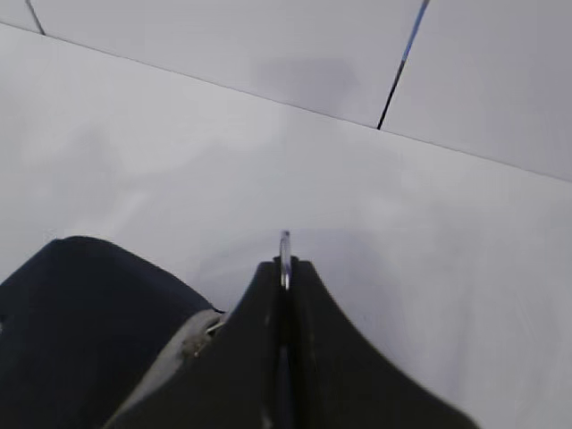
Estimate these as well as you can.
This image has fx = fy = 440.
The wall at (x=269, y=54) appears at a camera distance of 42.3 centimetres.
Pixel (x=525, y=325) appears at a camera distance of 36.6 centimetres.
Pixel (x=394, y=272) sits 38.4 centimetres from the camera.
Relative to the camera, pixel (x=202, y=202) sits at a depth of 41.0 centimetres.
Pixel (x=504, y=124) appears at a camera distance of 40.6 centimetres.
The actual distance between pixel (x=520, y=157) and the wall at (x=269, y=54) is close to 26.6 centimetres.
Looking through the camera, pixel (x=206, y=31) is about 42.5 centimetres away.
Straight-line distance, pixel (x=409, y=208) to pixel (x=525, y=325): 13.5 centimetres.
